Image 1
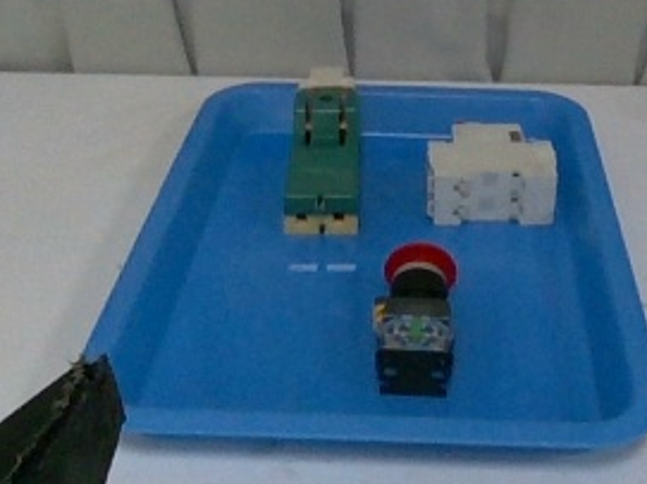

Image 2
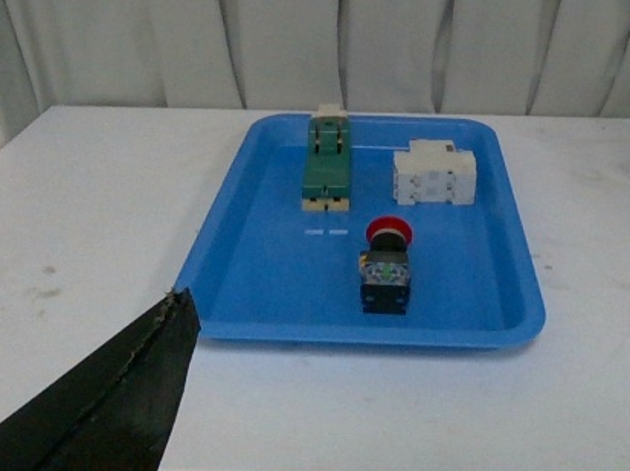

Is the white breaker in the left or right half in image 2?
right
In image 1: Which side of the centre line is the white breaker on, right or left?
right
